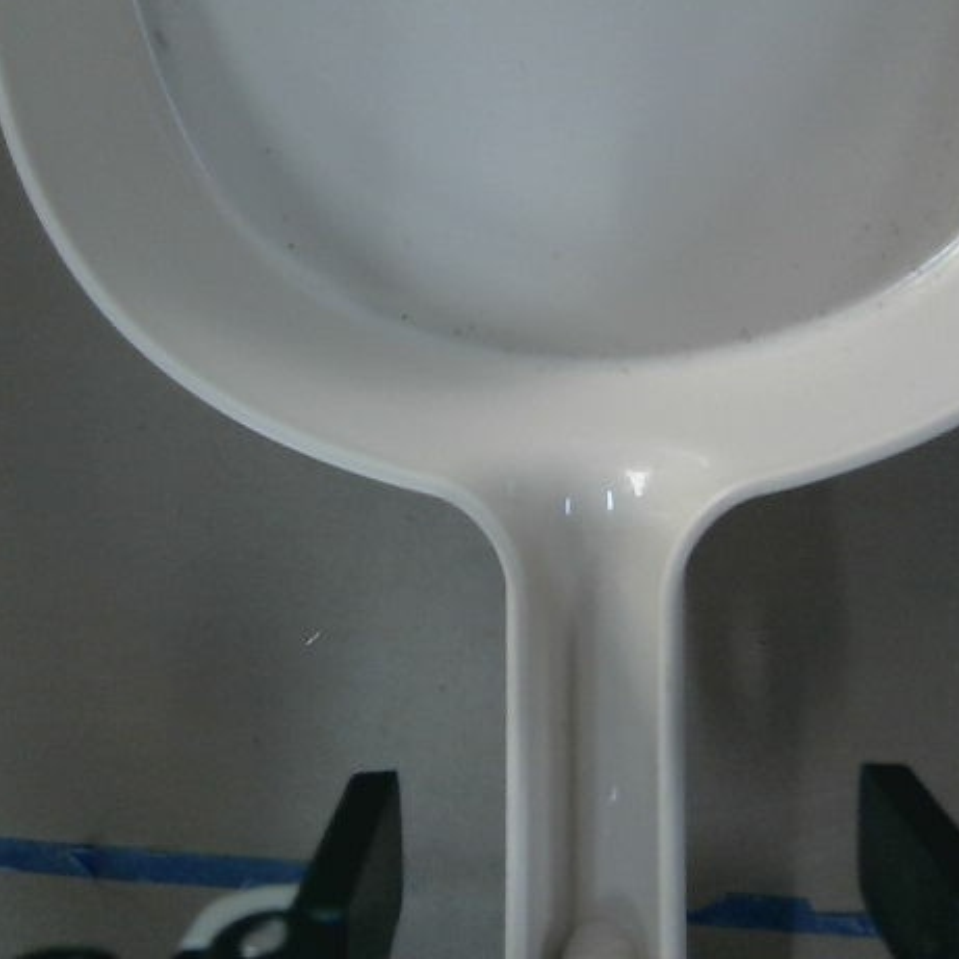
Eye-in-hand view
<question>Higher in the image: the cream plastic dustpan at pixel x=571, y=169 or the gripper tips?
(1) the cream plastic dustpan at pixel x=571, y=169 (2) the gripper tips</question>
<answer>(1) the cream plastic dustpan at pixel x=571, y=169</answer>
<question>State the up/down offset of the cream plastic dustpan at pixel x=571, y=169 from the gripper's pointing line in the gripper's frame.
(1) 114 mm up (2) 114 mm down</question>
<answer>(1) 114 mm up</answer>
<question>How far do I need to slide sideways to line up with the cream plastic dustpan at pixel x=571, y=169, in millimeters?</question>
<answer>8 mm to the left.</answer>
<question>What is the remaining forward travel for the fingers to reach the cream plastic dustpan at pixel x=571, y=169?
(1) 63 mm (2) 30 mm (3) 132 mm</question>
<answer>(1) 63 mm</answer>
